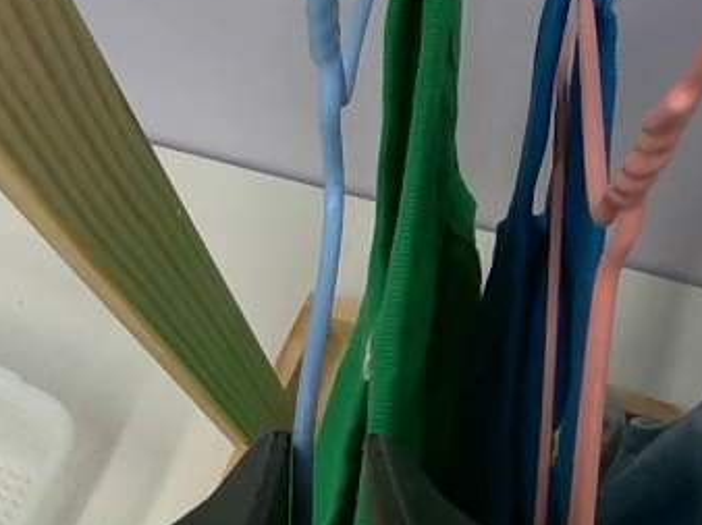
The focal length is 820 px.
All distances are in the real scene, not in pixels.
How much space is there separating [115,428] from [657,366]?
42.6 centimetres

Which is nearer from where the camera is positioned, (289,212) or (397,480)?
(397,480)

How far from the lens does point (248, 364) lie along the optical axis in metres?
0.435

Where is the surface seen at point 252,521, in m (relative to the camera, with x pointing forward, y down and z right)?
(0.096, 0.031, -0.012)

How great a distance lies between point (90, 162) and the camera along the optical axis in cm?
24.4

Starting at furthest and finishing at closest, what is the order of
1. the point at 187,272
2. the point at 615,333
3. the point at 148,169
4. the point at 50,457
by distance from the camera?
the point at 615,333, the point at 50,457, the point at 187,272, the point at 148,169

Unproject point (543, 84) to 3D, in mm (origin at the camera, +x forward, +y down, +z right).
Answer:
(247, -52, 57)

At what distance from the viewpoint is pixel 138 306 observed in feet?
0.981

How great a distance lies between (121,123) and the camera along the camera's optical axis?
10.01 inches

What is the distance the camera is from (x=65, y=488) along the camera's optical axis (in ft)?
1.993

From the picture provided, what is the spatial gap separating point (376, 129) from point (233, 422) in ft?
0.927

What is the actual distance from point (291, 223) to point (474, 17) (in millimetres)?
274

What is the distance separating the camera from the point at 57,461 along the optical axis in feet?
1.671

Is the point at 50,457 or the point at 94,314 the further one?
the point at 94,314

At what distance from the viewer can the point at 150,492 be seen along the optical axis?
1.973 feet

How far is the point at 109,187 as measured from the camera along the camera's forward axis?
0.846 ft

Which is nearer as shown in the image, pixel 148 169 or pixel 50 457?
pixel 148 169

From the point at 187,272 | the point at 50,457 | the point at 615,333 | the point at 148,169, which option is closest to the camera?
the point at 148,169

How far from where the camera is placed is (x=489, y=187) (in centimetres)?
65.0

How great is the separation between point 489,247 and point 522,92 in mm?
173

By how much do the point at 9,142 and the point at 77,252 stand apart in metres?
0.055

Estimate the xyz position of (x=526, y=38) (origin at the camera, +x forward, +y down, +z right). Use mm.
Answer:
(500, -132, 104)

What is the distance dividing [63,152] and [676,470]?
25.0cm
